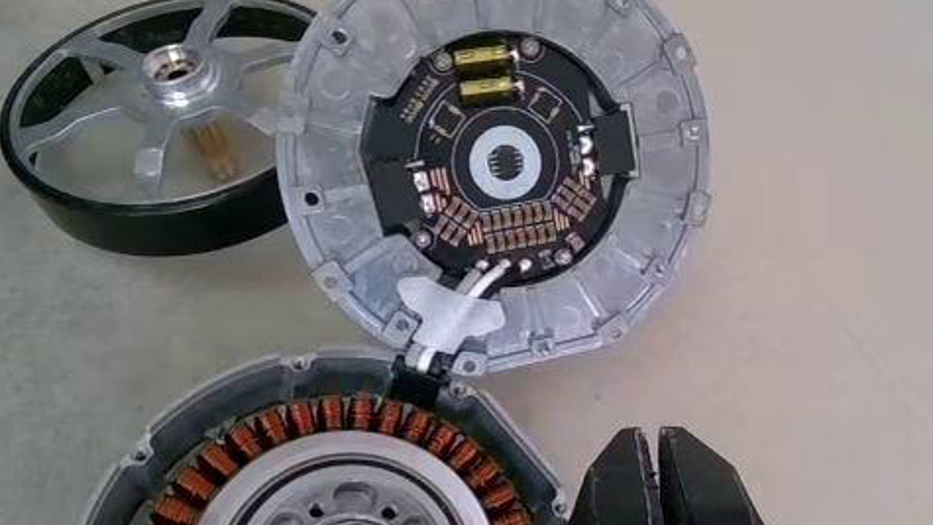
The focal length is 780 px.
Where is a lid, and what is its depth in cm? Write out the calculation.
Pixel: (493, 115)
Endpoints: (281, 179), (706, 126)
Apparent span = √((706 - 281)² + (179 - 126)²) = 428 px
Physical span ≈ 9.2 cm
Depth = focal length · physical span / apparent span = 780 · 9.2 / 428 = 16.8 cm
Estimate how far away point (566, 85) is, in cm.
17.0
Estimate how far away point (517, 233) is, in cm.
17.3
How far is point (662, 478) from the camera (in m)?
0.088
